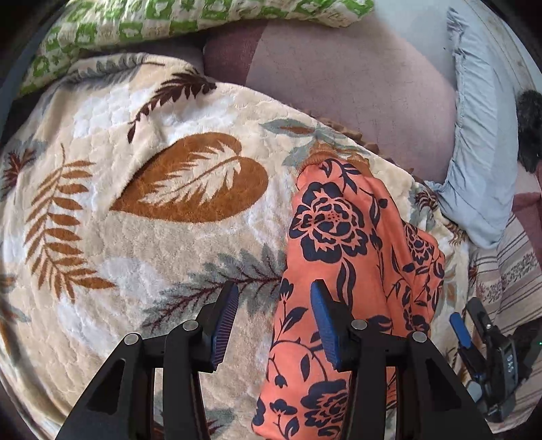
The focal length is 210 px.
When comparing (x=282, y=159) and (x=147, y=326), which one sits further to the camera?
(x=282, y=159)

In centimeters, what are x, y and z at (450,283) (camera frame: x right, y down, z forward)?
(41.1, 12.4, 34.9)

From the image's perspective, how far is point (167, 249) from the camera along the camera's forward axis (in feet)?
0.63

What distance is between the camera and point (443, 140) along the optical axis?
31.8 centimetres

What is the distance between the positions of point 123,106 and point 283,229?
0.937ft

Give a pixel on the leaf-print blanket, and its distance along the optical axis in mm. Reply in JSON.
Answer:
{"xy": [142, 244], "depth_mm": 184}

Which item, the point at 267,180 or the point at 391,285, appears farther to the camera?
the point at 267,180

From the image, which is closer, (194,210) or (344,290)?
(344,290)

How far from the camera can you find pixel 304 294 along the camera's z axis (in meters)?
0.17

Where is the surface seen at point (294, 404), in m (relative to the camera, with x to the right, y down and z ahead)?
(0.018, 0.144, 0.130)

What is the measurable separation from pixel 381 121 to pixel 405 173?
0.364ft

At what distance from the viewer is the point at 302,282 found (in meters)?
0.18

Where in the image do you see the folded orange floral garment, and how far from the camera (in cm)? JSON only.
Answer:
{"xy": [342, 233], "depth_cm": 17.7}

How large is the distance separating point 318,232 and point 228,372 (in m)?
0.17

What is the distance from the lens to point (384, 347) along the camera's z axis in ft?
0.21

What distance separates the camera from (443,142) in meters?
0.32

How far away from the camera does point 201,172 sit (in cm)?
22.6

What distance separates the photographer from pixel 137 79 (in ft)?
0.64

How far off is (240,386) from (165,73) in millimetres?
393
